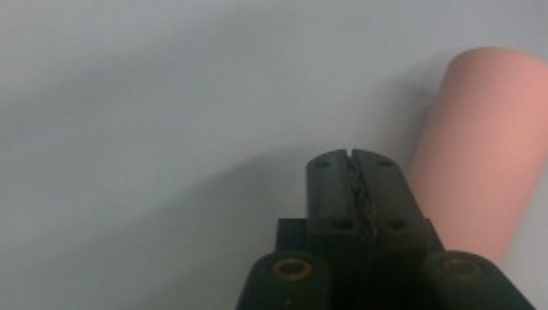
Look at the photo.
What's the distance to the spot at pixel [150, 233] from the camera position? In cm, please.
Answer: 12.6cm
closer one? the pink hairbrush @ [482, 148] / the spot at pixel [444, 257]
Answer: the spot at pixel [444, 257]
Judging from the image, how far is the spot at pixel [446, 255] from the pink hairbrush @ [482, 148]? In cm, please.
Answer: 3.9cm
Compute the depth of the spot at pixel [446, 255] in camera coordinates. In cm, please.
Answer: 7.0cm
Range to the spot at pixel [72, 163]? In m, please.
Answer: 0.131m
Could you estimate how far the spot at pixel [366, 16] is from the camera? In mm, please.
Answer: 142mm
